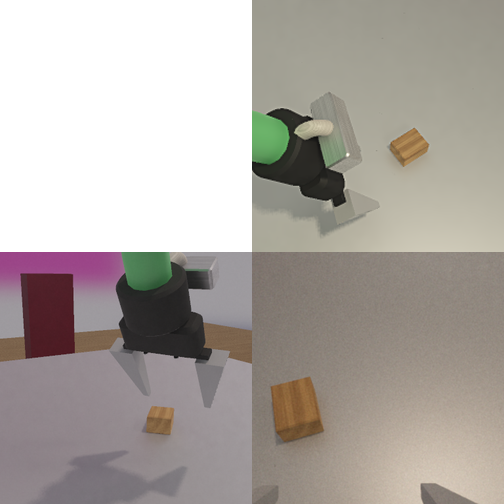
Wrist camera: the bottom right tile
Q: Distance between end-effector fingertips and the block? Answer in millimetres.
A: around 105 mm
